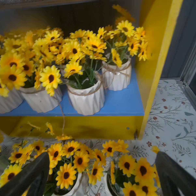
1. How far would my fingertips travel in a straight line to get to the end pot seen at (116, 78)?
About 9.7 inches
